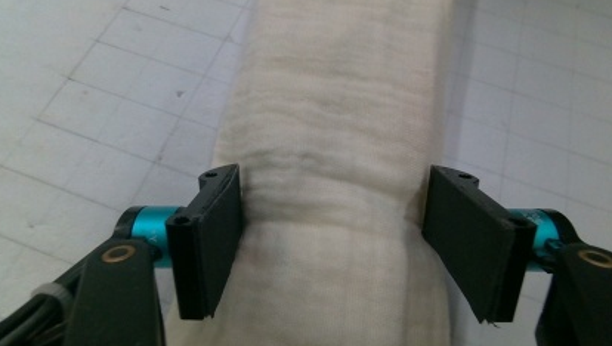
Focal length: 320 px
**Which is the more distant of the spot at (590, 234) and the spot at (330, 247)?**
the spot at (590, 234)

